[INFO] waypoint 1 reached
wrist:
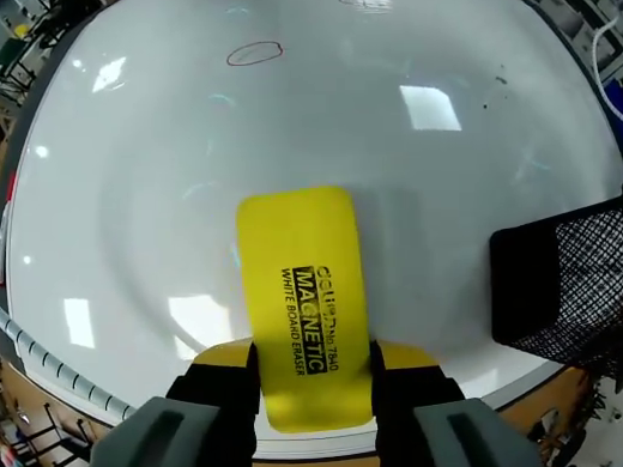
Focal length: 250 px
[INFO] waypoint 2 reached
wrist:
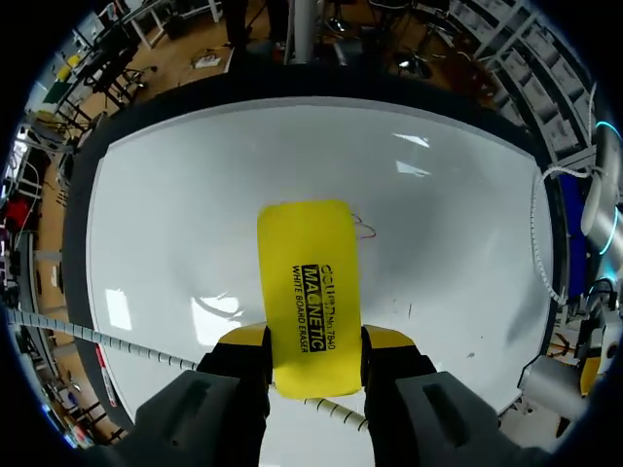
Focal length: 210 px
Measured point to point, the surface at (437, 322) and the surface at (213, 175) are 289 millimetres apart.
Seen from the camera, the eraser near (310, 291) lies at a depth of 95 millimetres.
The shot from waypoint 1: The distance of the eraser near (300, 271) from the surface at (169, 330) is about 91 millimetres.
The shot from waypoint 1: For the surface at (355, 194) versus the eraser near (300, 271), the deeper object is the surface at (355, 194).
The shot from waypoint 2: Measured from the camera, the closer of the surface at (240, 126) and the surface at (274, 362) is the surface at (274, 362).
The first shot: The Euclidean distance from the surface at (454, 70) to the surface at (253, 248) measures 199 millimetres.
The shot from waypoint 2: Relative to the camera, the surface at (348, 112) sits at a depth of 201 millimetres.
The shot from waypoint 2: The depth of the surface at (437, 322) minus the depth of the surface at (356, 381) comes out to 96 millimetres.
